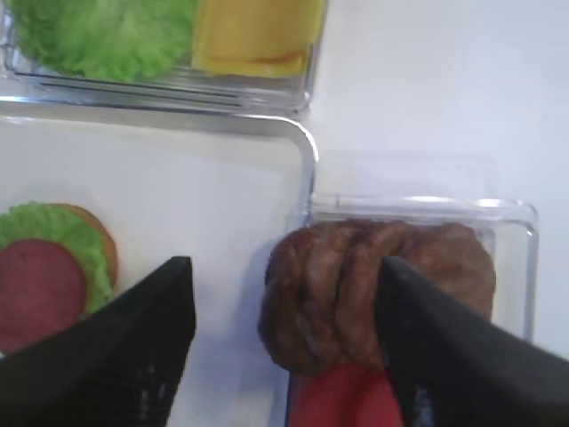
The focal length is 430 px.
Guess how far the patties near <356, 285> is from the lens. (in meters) 0.230 meters
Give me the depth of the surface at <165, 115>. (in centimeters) 30.6 centimeters
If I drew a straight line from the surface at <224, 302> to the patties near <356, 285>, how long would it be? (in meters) 0.121 meters
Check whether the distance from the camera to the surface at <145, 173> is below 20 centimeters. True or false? false
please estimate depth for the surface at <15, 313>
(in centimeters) 30.4 centimeters
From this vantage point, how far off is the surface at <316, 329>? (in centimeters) 23.3 centimeters
